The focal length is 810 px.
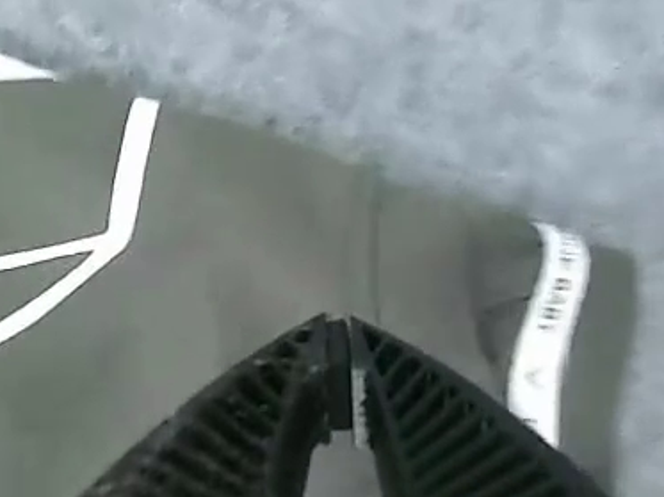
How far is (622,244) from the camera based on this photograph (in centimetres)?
18.6

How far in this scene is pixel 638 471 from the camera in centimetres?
19.5

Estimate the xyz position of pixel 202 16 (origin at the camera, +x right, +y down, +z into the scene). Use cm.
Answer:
(-2.8, -5.0, 17.7)

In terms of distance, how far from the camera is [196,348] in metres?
0.18

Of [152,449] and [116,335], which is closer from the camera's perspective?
[152,449]

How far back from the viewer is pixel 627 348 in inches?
7.47

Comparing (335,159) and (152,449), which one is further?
(335,159)

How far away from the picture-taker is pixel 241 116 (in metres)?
0.18

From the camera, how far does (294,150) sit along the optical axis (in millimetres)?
179

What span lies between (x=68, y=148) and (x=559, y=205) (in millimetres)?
109

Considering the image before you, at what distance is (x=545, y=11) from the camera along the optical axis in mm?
177

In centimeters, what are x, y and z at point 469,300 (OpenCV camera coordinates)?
(3.0, 1.1, 17.7)

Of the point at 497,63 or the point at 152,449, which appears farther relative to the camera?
the point at 497,63

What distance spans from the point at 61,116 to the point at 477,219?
0.303ft

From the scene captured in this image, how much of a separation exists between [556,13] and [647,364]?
3.39 inches

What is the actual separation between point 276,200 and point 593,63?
0.08 m

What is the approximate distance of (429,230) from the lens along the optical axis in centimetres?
17.9

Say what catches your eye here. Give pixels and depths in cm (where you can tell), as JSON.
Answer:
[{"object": "white label", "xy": [549, 321]}, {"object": "shirt", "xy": [86, 348], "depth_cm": 18.1}]
